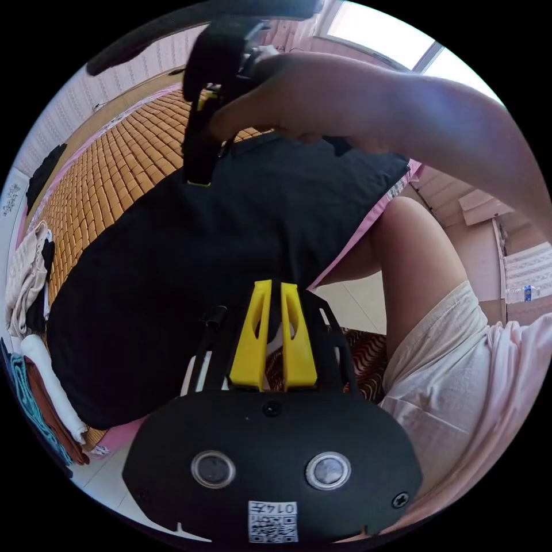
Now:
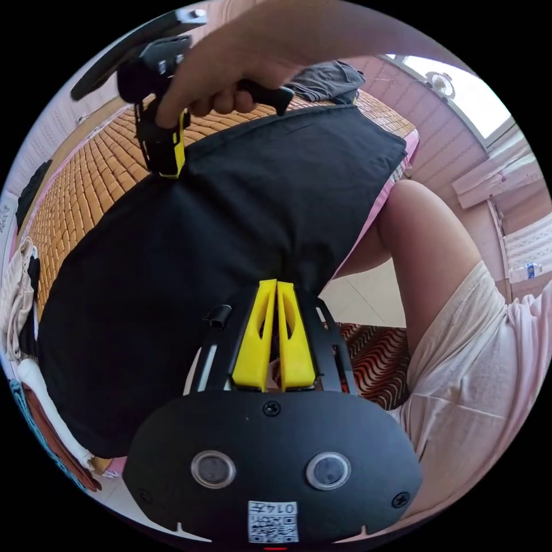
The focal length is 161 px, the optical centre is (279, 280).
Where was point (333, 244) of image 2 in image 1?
[319, 253]
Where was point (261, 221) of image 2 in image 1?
[259, 230]
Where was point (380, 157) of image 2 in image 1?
[378, 174]
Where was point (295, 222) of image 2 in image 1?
[287, 233]
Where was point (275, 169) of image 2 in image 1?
[275, 185]
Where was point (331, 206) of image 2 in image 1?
[321, 220]
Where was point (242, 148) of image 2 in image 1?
[249, 163]
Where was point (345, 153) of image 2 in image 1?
[343, 170]
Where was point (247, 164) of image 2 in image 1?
[252, 178]
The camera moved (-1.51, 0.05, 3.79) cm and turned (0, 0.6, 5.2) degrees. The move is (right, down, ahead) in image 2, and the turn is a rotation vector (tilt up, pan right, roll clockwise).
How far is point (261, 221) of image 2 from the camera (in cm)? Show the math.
Same point in image 1: (259, 230)
Lens distortion: small
Without the rotation = (259, 230) rotated by (0, -0.6, -5.2) degrees = (253, 232)
Parallax in y = 232 − 221 = 11 px
Pixels from centre = 232 − 280 = -48 px
Depth = (focal length × move down − pixels from centre × move ahead) ÷ parallax = (161 × 0.05 − (-48) × 3.79) ÷ 11 = (8.05 − (-181.92)) ÷ 11 = 189.97 ÷ 11 = 17.3 cm
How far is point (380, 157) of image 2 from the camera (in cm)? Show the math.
Same point in image 1: (378, 174)
Lens distortion: too large to triangulate
Estimated depth ≈ 26.0 cm
